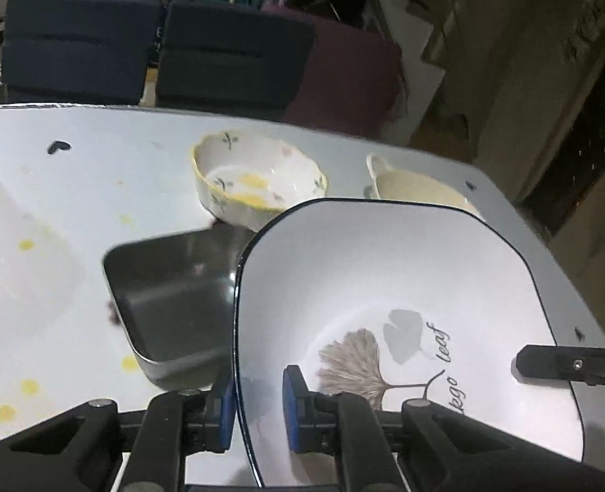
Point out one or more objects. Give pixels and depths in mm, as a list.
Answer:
- table [19,318]: 250 mm

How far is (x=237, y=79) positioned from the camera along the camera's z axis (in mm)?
954

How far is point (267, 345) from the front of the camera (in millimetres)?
151

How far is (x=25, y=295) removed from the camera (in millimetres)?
266

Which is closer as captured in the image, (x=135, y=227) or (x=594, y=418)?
(x=135, y=227)

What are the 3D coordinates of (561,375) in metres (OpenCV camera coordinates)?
(0.139, 0.064, 0.175)

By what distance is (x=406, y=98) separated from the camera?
2342 mm

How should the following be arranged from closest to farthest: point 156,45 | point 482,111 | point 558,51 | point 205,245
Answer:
point 205,245 < point 156,45 < point 558,51 < point 482,111

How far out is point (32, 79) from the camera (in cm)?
72.5

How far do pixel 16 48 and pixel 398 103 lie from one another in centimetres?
211.8

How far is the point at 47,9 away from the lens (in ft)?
2.069

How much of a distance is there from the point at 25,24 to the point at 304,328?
0.923 m

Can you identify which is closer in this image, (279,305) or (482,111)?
(279,305)

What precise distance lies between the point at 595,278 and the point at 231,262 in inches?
93.62

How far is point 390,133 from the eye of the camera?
2.512 meters

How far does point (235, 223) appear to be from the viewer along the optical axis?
0.388m

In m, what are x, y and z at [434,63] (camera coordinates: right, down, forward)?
(0.811, -1.106, 2.194)

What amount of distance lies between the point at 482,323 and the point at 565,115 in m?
2.576
